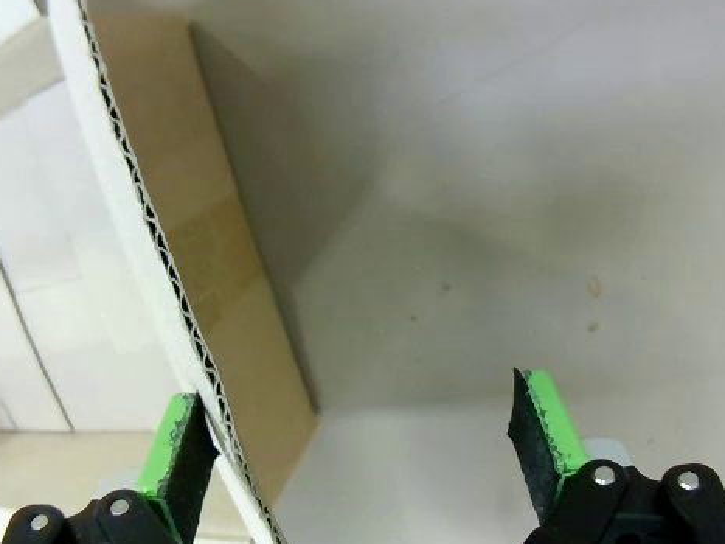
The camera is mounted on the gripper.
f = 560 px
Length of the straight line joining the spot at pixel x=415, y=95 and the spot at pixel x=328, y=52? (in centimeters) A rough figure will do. About 5 cm, straight-line.
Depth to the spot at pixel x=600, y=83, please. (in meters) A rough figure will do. Looks like 0.24 m.
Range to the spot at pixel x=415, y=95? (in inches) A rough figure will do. It's about 11 in away.
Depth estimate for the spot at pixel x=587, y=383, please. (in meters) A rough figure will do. Depth: 0.30 m.
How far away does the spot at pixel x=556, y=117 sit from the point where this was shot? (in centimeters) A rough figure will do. Roughly 25 cm from the viewpoint.
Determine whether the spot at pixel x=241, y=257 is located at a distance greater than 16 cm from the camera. yes
